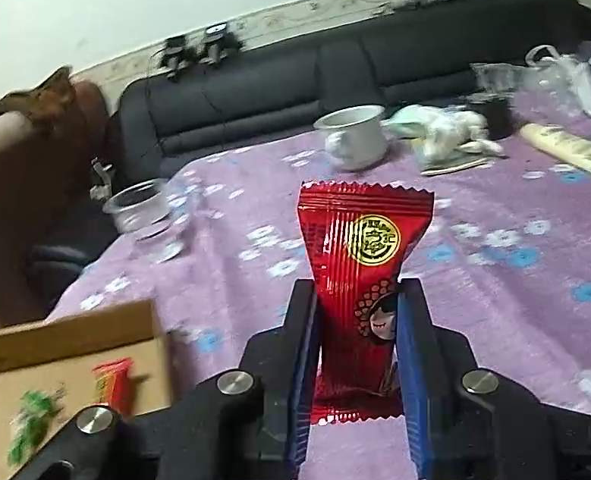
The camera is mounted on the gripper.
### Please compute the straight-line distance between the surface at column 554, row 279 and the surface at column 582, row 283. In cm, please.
Around 2.2cm

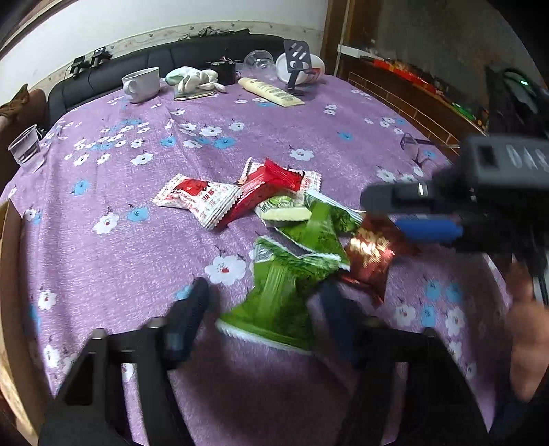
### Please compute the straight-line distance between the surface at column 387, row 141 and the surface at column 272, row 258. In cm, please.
Around 28.3cm

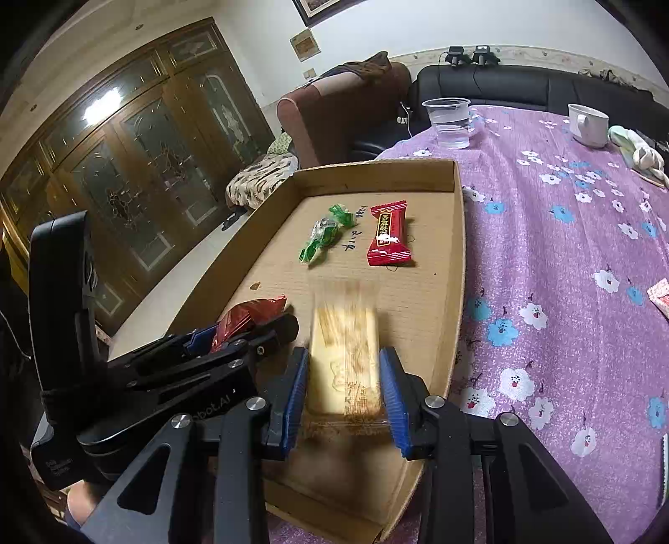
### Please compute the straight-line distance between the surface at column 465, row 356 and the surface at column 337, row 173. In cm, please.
Around 24.1cm

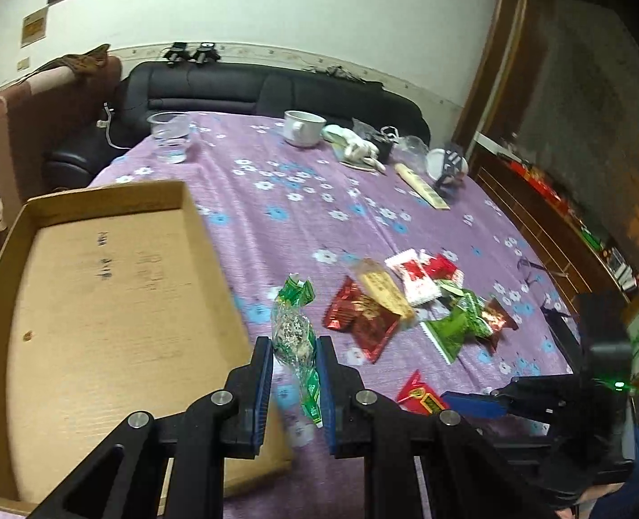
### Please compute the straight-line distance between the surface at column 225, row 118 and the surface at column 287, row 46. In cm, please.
Around 116.3cm

